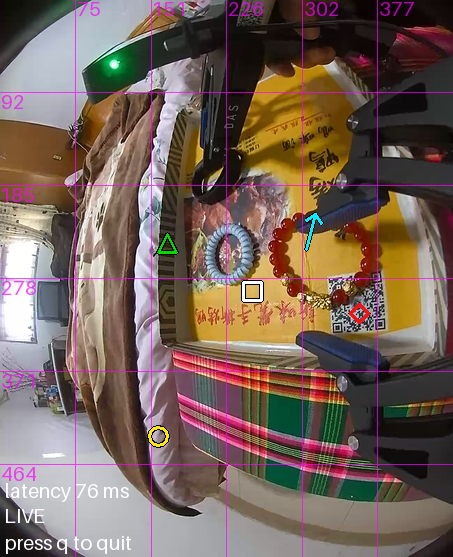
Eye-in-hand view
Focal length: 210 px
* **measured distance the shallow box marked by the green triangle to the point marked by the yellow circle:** 16in
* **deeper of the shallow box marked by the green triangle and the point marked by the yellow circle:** The point marked by the yellow circle
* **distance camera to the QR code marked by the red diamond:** 5in
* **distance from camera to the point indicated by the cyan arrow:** 4in
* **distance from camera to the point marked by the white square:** 7in
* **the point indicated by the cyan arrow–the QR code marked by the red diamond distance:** 3in
